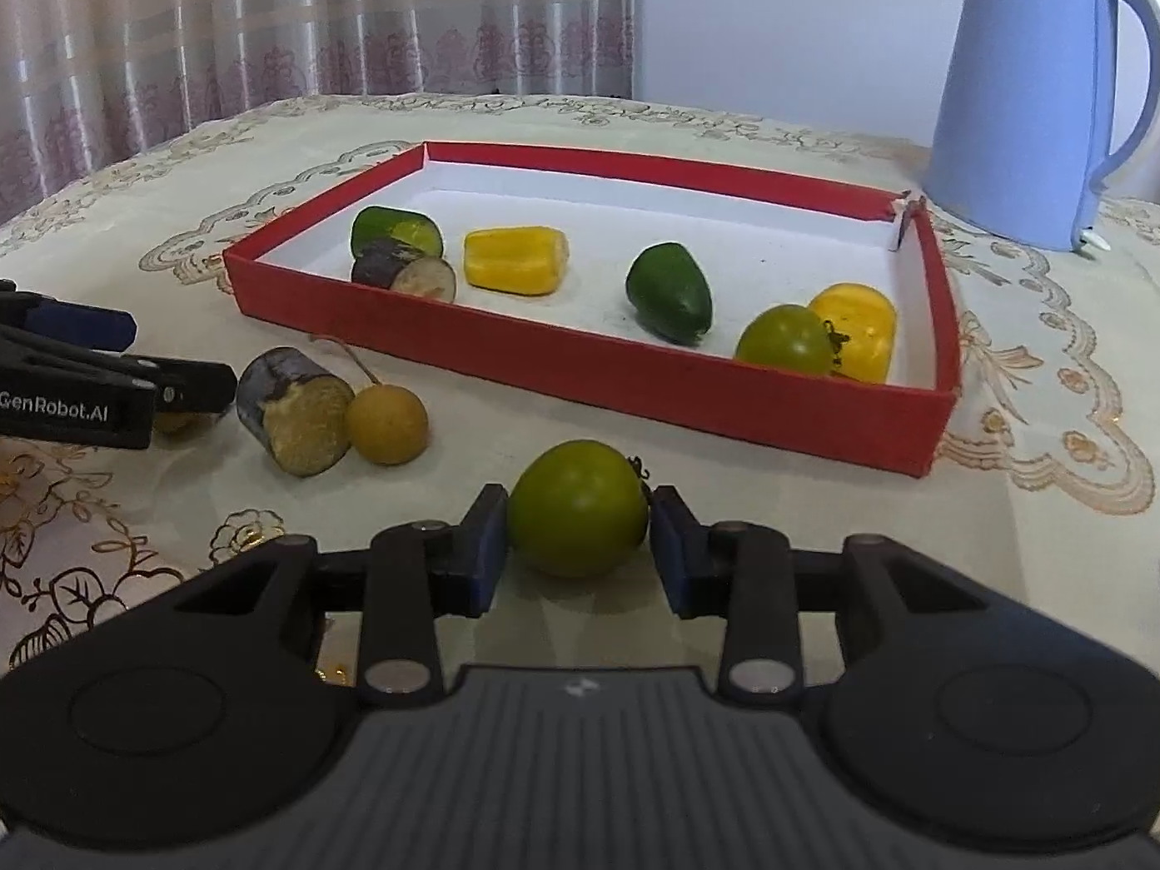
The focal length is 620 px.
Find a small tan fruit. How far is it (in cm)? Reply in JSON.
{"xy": [387, 422], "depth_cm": 18.4}
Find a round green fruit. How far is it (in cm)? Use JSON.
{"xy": [580, 519], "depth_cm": 12.7}
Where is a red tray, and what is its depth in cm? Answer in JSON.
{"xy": [599, 376], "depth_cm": 20.7}
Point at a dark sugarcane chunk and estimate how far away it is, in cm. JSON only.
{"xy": [296, 410], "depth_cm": 17.5}
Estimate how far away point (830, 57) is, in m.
1.052
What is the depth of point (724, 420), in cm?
19.8
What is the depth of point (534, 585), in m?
0.155
